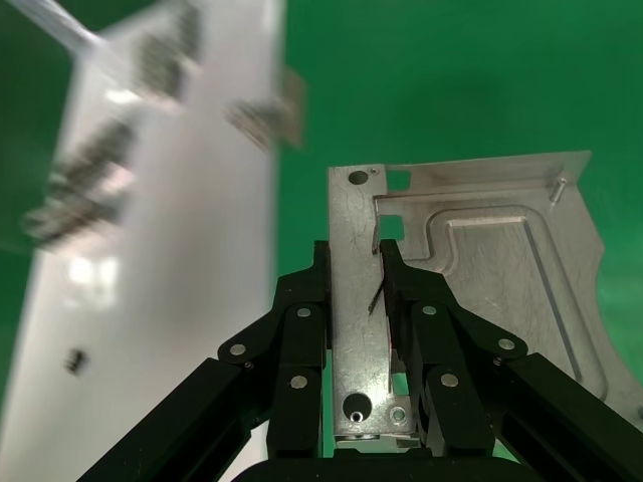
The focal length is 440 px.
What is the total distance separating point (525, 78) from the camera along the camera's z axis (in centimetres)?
36.3

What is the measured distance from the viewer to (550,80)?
0.353 metres

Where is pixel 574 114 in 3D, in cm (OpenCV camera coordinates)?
(19.4, -9.7, 33.2)

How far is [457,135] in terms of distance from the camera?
1.196 feet

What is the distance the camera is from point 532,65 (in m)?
0.365

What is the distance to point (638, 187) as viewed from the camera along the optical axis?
0.291m

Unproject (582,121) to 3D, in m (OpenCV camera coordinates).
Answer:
(0.197, -0.091, 0.327)

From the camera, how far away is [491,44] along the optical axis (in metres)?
0.390

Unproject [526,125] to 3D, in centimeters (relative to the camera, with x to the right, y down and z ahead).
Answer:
(16.3, -9.2, 34.5)

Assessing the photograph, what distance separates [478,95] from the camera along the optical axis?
1.225 ft

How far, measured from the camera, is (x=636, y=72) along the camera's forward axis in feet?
1.074

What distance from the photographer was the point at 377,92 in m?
0.419
